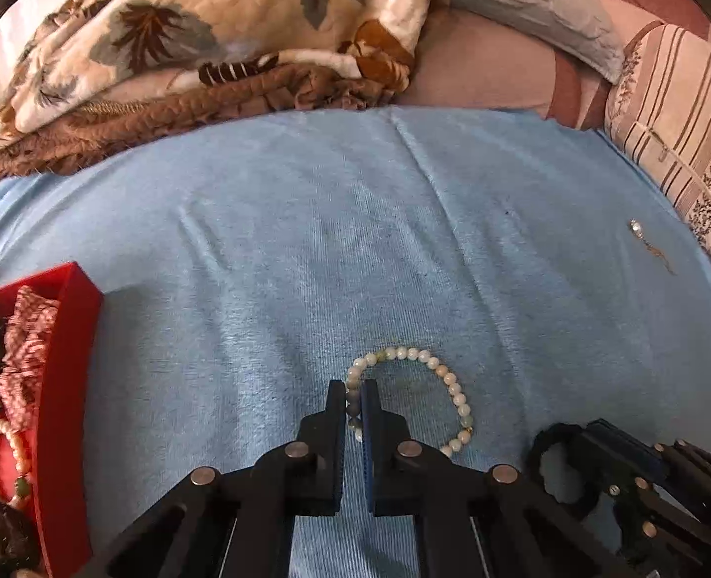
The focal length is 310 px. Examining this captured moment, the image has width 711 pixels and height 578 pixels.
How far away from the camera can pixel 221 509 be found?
56mm

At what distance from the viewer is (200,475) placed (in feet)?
0.199

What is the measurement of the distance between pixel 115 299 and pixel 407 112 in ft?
1.089

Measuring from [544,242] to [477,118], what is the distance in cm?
21.9

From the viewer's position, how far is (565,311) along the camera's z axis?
160mm

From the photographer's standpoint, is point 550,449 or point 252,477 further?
point 550,449

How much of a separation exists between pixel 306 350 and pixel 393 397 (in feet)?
0.152

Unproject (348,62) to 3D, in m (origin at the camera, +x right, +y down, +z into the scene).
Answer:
(-0.008, -0.254, 0.273)

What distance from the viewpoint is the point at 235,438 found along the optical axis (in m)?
0.114

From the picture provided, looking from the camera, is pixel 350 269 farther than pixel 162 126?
No

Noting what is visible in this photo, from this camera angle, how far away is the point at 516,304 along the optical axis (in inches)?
6.38

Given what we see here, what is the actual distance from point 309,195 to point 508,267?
0.140 meters

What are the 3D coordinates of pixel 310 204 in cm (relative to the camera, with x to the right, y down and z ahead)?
(-3.0, -5.6, 19.6)

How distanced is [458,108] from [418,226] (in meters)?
0.271

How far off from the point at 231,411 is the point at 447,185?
0.209 m

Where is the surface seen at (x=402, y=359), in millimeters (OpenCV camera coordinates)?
(22, 33, 141)

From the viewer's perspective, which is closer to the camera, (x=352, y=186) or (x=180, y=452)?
(x=180, y=452)

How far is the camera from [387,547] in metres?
0.091

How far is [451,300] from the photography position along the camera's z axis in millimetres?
161

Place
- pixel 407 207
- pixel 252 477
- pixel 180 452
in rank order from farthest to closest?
pixel 407 207 → pixel 180 452 → pixel 252 477

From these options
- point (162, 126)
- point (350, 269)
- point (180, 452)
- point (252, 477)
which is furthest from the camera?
point (162, 126)

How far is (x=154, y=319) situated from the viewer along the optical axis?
0.143 metres

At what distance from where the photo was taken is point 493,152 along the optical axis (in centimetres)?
26.2
